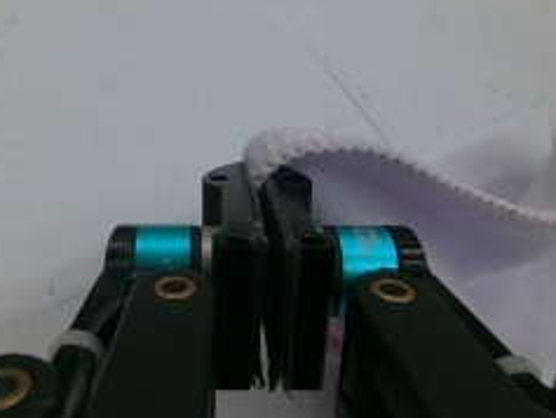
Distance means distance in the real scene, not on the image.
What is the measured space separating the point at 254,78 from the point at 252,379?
0.130m

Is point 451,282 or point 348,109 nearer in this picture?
point 451,282

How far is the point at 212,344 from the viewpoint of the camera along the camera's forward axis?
0.204 feet

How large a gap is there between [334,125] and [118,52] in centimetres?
8.4

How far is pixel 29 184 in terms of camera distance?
145mm

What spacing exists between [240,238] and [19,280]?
8.1 centimetres

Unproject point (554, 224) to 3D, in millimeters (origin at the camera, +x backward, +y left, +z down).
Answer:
(-133, -65, 3)

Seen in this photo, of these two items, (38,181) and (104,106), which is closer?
(38,181)

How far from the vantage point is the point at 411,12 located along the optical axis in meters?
0.232

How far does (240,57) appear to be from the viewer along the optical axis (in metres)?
0.194

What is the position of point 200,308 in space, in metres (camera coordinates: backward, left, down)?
(-0.067, 0.010, 0.013)

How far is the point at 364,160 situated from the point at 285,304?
0.056 m

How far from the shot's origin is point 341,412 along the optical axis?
0.264ft

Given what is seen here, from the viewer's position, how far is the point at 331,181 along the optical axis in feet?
0.431

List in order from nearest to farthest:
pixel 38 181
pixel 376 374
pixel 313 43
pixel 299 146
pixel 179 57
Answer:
pixel 376 374 → pixel 299 146 → pixel 38 181 → pixel 179 57 → pixel 313 43

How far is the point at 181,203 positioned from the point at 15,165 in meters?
0.053

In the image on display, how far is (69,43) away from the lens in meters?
0.178

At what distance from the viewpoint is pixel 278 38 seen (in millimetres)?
204

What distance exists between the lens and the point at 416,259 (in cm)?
8.6

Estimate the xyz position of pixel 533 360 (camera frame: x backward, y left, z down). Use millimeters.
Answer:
(-155, -70, 42)

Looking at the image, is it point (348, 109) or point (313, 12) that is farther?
point (313, 12)

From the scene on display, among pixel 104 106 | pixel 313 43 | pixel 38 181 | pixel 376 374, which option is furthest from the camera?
pixel 313 43
